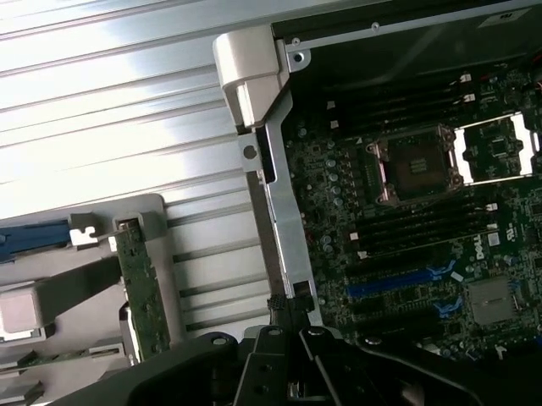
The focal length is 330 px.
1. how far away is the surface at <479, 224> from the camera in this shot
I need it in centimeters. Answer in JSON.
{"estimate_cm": 35.3}
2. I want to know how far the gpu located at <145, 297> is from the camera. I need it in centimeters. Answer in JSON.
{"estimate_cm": 31.7}
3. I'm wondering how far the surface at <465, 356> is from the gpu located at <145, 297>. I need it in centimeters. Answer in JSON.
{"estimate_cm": 34.4}
